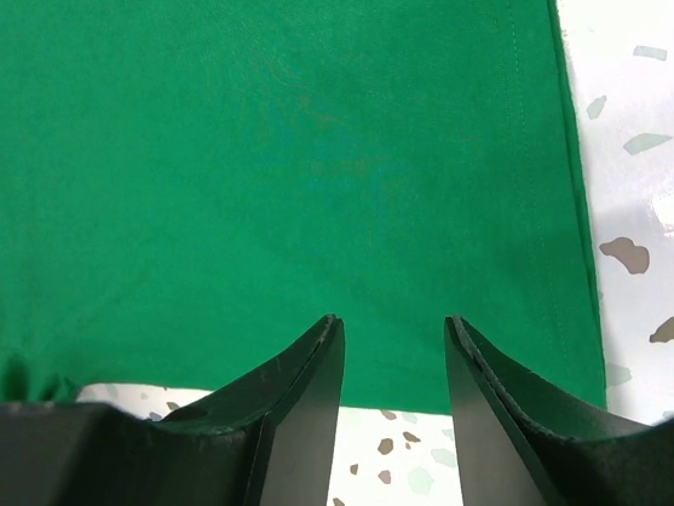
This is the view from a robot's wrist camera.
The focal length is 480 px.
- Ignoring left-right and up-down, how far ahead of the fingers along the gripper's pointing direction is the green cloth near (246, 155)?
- 11.5 centimetres.
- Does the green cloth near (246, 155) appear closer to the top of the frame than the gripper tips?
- Yes.
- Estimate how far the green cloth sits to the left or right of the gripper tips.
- Left 7.5 centimetres.
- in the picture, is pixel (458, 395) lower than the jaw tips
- Yes.
